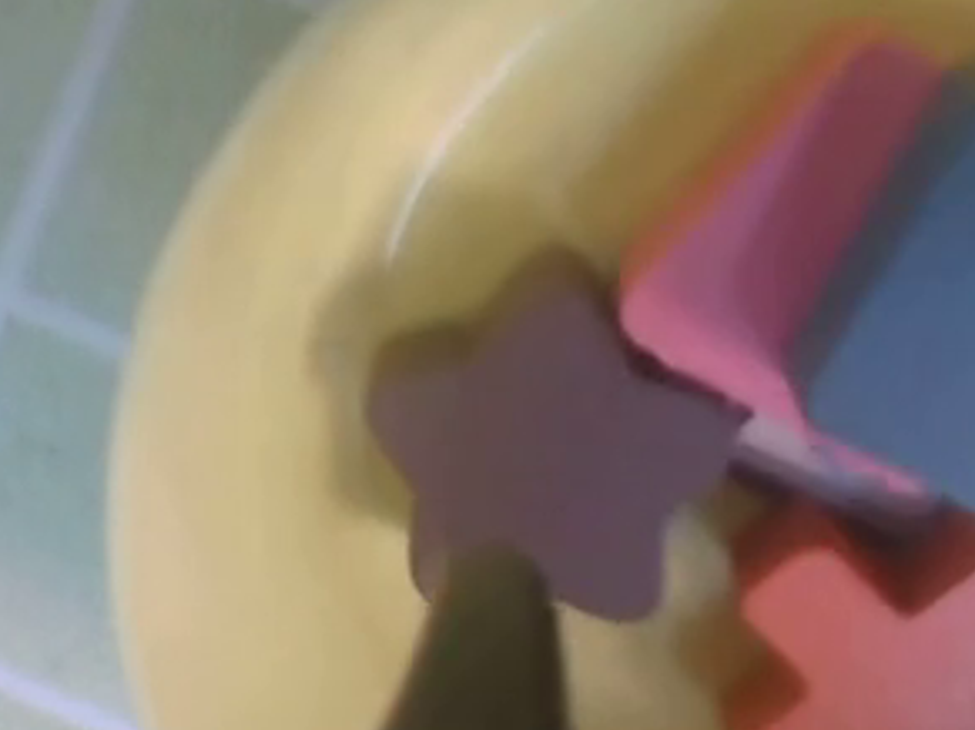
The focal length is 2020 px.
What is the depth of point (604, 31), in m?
0.183
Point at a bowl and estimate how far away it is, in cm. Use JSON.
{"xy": [256, 319], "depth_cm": 18.1}
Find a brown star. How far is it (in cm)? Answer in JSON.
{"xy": [551, 436], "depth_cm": 18.2}
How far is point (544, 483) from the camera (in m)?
0.183
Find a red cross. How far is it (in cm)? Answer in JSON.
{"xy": [889, 671], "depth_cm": 18.9}
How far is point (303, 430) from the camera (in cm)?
19.1
